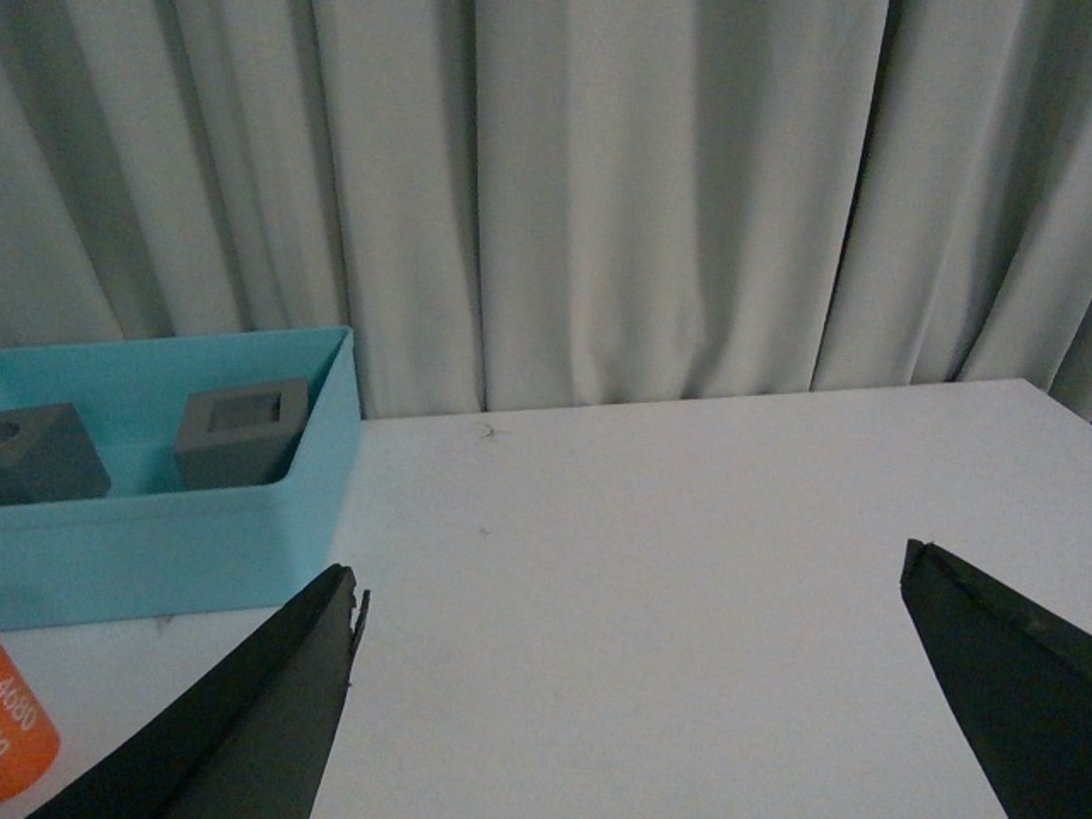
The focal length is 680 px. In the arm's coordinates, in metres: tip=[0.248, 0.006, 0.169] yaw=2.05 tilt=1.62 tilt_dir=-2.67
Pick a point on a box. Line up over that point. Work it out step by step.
Box: pixel (173, 546)
Where the gripper would land: below the picture
Gap right in the picture ≈ -0.241 m
Gap up in the picture ≈ 0.249 m
Picture right, in the arm's axes = (cos(yaw), sin(yaw)) = (cos(2.05), sin(2.05)) = (-0.461, 0.887)
Picture up, in the arm's axes = (-sin(yaw), cos(yaw)) = (-0.887, -0.461)
Move = gap right · picture right + gap up · picture up = -0.241 · (-0.461, 0.887) + 0.249 · (-0.887, -0.461) = (-0.110, -0.329) m
Goal = tip + move = (0.248, 0.006) + (-0.110, -0.329) = (0.138, -0.323) m
Length of the move = √((-0.110)² + (-0.329)²) = 0.347 m
Lined up before moving (within 0.02 m)? 0.347 ≥ 0.02, so no
